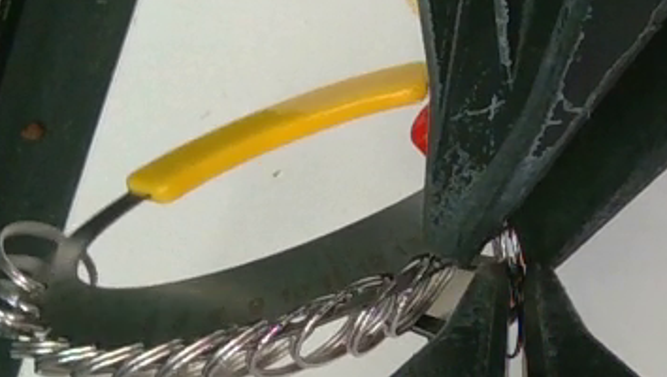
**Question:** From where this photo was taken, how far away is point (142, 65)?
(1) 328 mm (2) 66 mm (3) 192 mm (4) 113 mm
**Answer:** (1)

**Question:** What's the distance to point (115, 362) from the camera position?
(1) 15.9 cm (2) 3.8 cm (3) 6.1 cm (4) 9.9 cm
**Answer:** (1)

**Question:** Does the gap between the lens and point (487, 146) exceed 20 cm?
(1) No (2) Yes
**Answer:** (1)

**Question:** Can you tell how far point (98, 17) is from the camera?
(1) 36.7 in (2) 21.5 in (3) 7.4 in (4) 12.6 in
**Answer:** (4)

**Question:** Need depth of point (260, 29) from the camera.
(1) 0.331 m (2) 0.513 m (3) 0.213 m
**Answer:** (1)

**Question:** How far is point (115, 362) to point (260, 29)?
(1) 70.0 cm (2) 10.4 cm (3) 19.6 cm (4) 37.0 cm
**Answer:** (3)

